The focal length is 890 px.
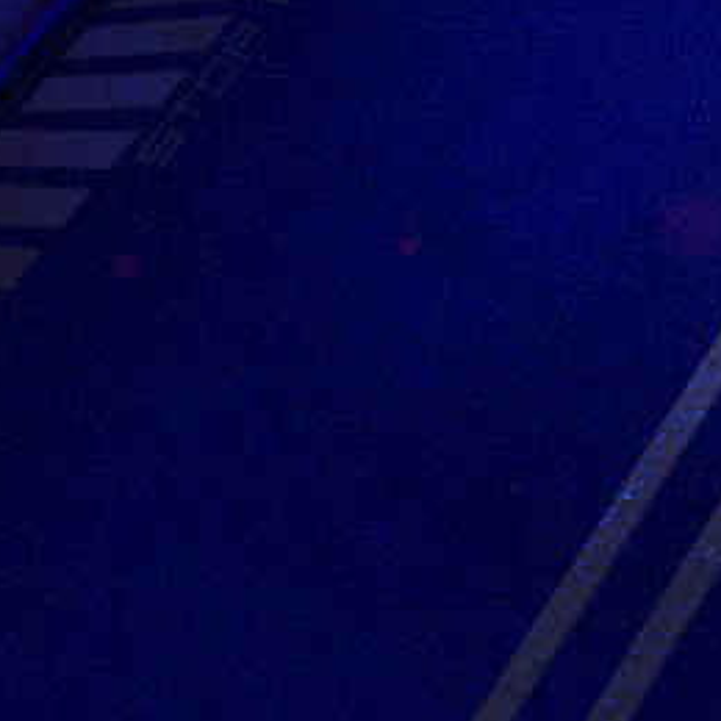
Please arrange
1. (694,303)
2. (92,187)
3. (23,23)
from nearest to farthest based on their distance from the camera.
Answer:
(694,303) → (92,187) → (23,23)

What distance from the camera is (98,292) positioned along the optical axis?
763 centimetres

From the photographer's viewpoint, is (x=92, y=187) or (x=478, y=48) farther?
(x=92, y=187)

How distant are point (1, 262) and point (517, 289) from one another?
4.95 meters

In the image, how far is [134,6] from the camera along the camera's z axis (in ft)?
29.6

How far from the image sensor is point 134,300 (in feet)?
24.4

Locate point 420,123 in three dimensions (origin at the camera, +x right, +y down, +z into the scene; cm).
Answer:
(47, -196, 711)

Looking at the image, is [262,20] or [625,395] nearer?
[625,395]

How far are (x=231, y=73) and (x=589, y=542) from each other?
17.2 ft

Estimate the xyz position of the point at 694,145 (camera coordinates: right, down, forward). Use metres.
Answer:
(2.29, -1.53, 6.22)

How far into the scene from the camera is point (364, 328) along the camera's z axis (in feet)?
21.6

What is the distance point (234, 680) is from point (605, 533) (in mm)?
2517

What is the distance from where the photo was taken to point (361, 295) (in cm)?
669

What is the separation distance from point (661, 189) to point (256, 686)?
4.24 metres

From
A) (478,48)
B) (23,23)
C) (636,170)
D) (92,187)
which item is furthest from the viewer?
(23,23)

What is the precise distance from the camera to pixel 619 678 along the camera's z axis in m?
5.22

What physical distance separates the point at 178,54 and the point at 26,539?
188 inches

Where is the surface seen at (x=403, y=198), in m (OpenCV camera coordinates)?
(0.32, -1.30, 6.89)

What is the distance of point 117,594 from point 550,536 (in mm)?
3055

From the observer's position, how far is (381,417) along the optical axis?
627 cm

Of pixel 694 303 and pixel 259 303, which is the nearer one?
pixel 694 303

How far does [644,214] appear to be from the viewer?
20.2 feet

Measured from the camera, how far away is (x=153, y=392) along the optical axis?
7017 mm
